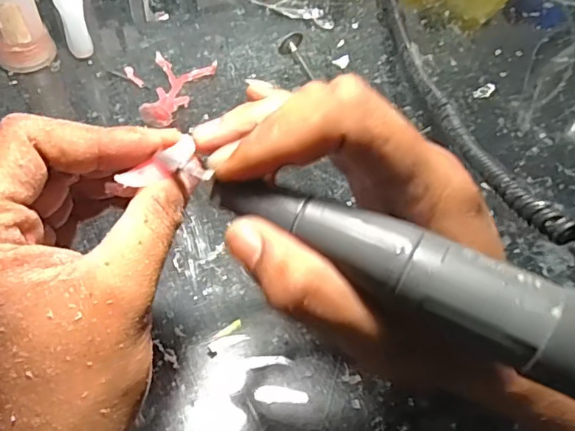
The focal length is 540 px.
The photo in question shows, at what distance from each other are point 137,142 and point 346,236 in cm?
8.3

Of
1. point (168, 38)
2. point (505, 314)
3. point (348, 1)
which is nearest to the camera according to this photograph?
point (505, 314)

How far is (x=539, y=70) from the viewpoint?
1.390 feet

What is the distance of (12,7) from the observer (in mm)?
358

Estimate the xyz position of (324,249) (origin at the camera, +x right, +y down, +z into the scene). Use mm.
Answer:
(11, 11, 169)

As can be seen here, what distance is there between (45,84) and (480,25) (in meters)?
0.340

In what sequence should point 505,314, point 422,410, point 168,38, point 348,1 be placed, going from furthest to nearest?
point 348,1 → point 168,38 → point 422,410 → point 505,314

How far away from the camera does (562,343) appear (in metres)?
0.146

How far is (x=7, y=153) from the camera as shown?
162mm

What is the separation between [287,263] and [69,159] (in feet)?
0.269

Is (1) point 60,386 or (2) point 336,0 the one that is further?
(2) point 336,0

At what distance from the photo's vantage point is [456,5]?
1.548 feet

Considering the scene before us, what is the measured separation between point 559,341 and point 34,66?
385 mm

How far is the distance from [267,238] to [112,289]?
0.053 metres

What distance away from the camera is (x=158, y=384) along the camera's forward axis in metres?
0.255

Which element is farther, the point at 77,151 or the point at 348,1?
the point at 348,1

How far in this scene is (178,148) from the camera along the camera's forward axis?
0.675 feet

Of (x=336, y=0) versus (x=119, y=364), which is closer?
(x=119, y=364)

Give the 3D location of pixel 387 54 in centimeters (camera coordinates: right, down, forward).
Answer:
(7.4, -12.2, 42.8)

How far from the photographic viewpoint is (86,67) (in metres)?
0.400

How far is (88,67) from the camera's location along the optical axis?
0.399 meters

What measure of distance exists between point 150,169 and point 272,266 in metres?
0.065

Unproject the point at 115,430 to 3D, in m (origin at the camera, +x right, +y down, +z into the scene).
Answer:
(-0.058, 0.072, 0.171)
